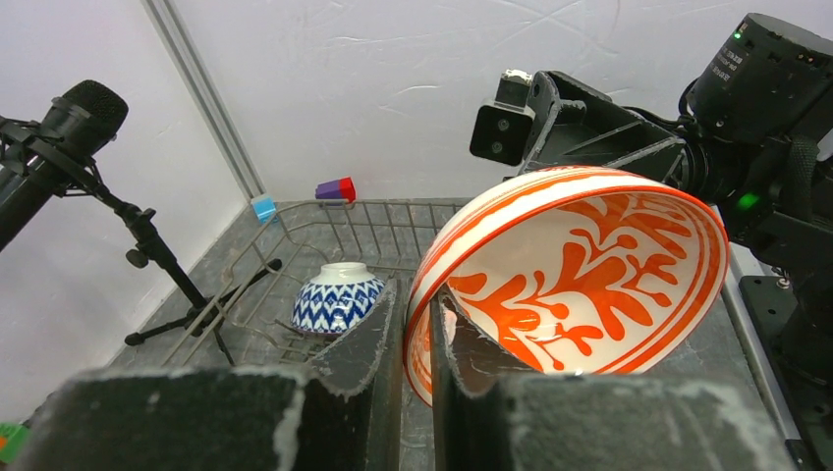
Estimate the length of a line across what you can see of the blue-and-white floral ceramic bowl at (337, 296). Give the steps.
Real size ≈ 8.9 cm
Edges: (304, 330), (366, 267)
Size in pixels = √((366 - 304)² + (330 - 267)²) = 88 px
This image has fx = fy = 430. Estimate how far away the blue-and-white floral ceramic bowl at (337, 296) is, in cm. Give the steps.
Distance from the camera = focal length × real size / size in pixels = 430 × 8.9 / 88 = 43.5 cm
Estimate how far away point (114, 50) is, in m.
0.551
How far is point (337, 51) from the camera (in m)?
0.596
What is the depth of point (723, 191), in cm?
26.4
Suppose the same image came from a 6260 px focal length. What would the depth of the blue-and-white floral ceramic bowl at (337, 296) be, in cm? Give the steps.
Distance from the camera = focal length × real size / size in pixels = 6260 × 8.9 / 88 = 633.1 cm
